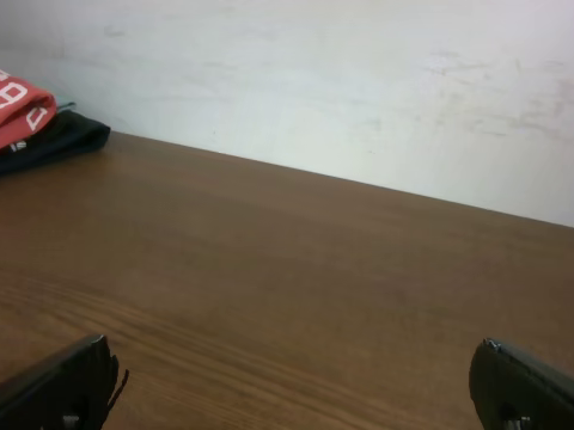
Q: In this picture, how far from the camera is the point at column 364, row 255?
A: approximately 44.3cm
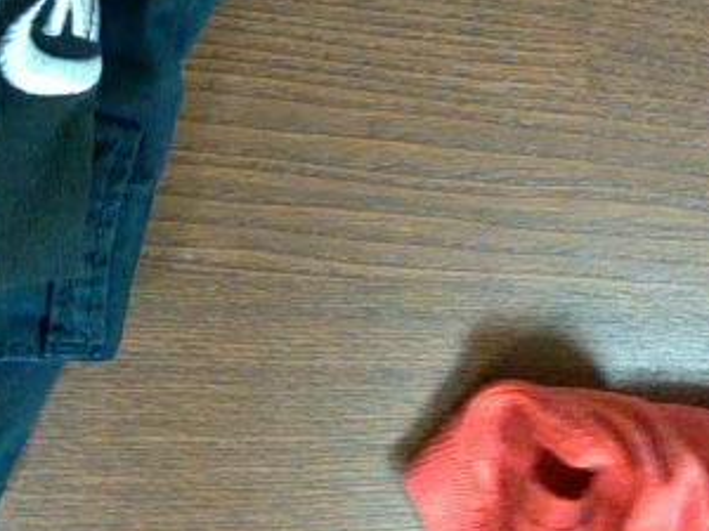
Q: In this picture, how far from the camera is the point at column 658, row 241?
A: approximately 21.1cm
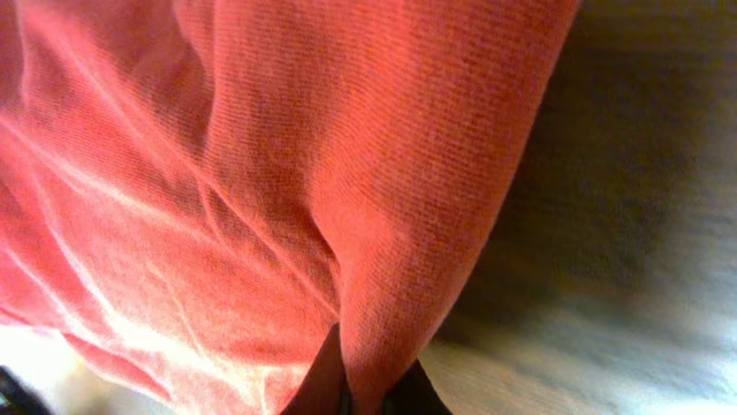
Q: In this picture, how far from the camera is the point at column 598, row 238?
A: approximately 6.8cm
